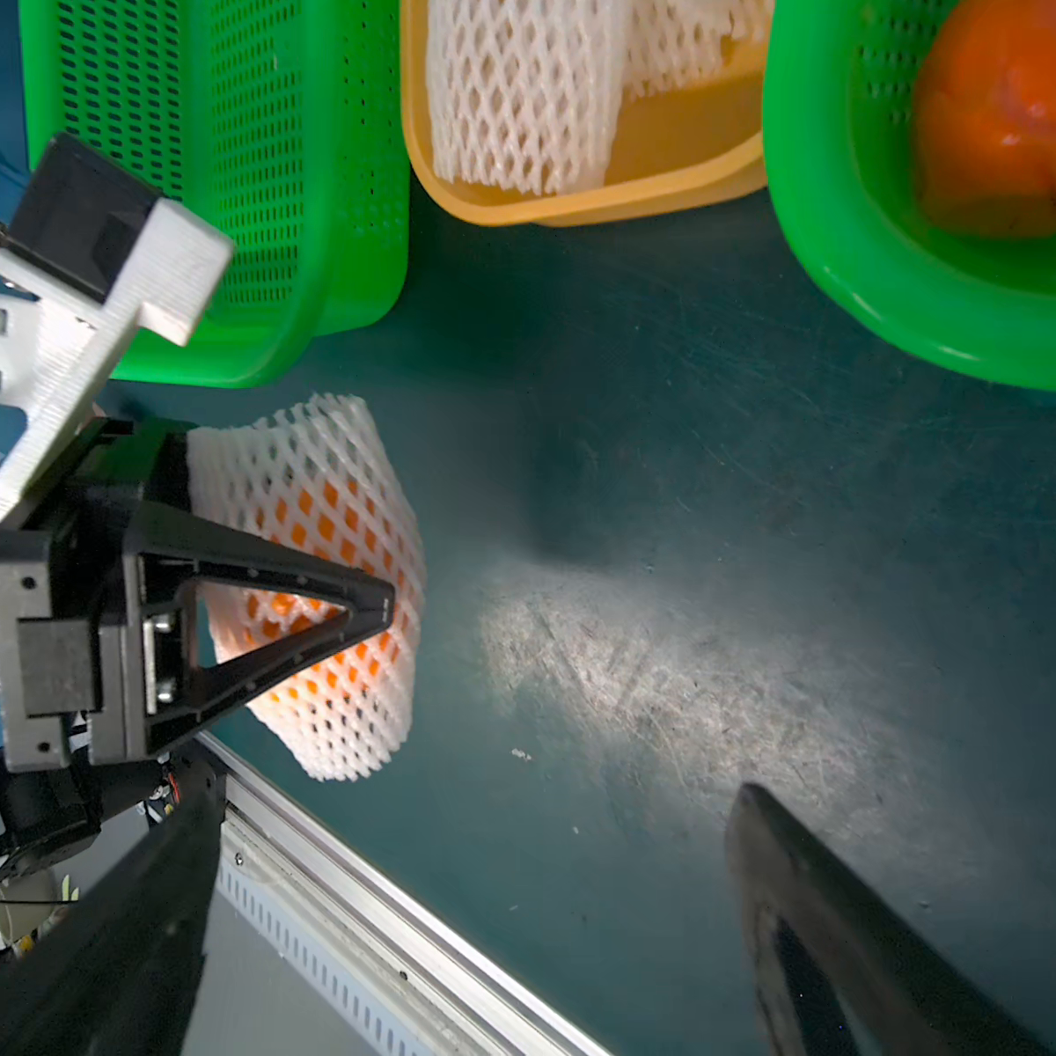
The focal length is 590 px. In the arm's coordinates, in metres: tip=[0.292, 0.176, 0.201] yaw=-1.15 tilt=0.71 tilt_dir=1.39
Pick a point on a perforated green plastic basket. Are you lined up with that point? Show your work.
Perforated green plastic basket: pixel (238, 100)
Where the gripper would land if lowered vertically: (728, 592)
Error right in the picture ≈ -0.308 m
Error up in the picture ≈ 0.267 m
Picture right, in the arm's axes = (cos(yaw), sin(yaw)) = (cos(-1.15), sin(-1.15)) = (0.408, -0.913)
Picture up, in the arm's axes = (-sin(yaw), cos(yaw)) = (0.913, 0.408)
Move = error right · picture right + error up · picture up = -0.308 · (0.408, -0.913) + 0.267 · (0.913, 0.408) = (0.118, 0.390) m
New position = tip + move = (0.292, 0.176) + (0.118, 0.390) = (0.410, 0.566) m
Distance to move = √(0.118² + 0.390²) = 0.407 m
Lined up (within 0.02 m)? 0.407 ≥ 0.02, so no
